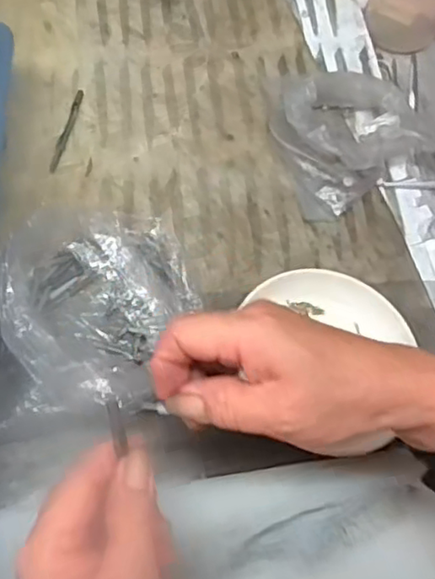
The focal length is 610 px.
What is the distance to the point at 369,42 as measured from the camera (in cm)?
55.8

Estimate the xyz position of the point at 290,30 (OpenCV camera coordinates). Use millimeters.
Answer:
(64, -238, 555)

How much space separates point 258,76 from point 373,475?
330 mm

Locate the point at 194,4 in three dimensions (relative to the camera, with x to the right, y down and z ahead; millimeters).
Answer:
(-23, -268, 553)

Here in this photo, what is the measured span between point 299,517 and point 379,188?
0.836 ft

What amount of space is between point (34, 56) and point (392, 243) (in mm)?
330

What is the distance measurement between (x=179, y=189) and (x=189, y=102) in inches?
3.49

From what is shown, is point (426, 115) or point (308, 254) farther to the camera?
point (426, 115)

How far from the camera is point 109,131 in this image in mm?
487

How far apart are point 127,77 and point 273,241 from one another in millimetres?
193

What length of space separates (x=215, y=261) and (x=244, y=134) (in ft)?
0.398

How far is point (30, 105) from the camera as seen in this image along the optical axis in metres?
0.478

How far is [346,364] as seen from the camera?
0.276 metres

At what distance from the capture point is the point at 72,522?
0.265 metres

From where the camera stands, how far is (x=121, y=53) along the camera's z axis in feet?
1.705

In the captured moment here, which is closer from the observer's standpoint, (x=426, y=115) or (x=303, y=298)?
(x=303, y=298)

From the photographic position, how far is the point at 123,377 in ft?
1.143

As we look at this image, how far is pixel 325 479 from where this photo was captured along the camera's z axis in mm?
390

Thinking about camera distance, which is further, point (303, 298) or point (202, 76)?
point (202, 76)

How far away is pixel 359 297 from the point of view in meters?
0.435

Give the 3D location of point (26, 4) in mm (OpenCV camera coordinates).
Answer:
(-173, -258, 514)
